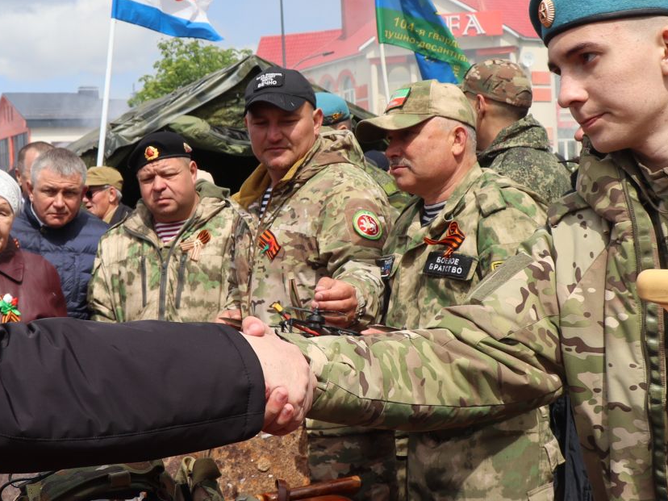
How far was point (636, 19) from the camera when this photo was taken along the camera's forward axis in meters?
2.20

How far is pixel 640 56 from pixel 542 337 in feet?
2.21

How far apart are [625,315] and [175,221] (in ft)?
12.2

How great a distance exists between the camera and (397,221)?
4679mm

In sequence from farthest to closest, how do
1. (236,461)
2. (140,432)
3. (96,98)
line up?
(96,98), (236,461), (140,432)

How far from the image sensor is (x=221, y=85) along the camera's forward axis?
10.2 m

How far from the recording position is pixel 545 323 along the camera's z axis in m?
2.45

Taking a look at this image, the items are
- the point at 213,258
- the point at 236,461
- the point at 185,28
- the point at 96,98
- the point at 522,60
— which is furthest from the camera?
the point at 96,98

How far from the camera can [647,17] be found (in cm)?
221

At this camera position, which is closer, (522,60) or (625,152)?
(625,152)

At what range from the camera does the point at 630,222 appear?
88.9 inches

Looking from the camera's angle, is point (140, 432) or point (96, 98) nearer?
point (140, 432)

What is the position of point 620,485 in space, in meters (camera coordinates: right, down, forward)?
(0.60, 0.49, 2.24)

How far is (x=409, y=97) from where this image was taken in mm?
4231

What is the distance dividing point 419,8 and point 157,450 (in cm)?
882

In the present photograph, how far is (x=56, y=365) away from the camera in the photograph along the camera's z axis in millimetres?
1516

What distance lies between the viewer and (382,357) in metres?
2.42

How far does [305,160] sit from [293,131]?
163mm

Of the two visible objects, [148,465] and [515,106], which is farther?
[515,106]

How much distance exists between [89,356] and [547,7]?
4.27 ft

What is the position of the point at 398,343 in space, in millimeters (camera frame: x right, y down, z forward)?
(150, 218, 2481)

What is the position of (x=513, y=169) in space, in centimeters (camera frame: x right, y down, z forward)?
(98, -45, 579)

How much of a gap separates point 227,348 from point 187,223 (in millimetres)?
3837
